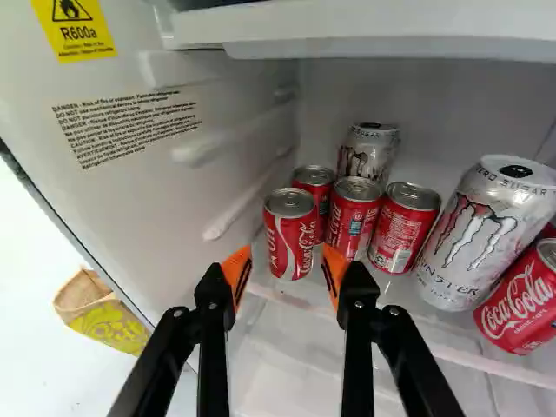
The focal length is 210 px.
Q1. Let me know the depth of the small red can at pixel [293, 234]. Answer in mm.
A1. 208 mm

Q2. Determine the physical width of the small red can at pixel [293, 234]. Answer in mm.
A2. 50 mm

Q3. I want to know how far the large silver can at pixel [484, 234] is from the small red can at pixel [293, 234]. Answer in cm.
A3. 15.7 cm

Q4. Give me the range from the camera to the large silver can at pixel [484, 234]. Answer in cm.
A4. 16.1 cm

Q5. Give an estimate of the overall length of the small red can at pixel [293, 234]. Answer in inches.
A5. 4.4 in

